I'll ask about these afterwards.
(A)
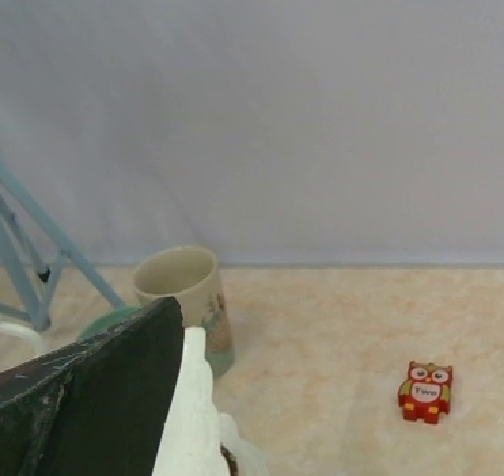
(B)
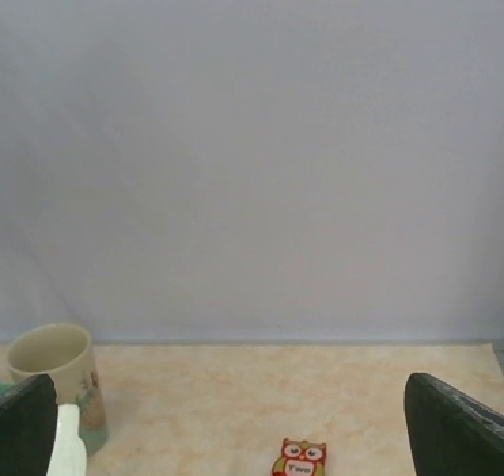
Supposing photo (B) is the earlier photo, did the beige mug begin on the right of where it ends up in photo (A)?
no

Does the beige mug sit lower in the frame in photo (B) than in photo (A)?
yes

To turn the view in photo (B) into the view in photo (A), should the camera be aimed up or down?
down

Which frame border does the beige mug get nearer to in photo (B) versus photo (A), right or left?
left

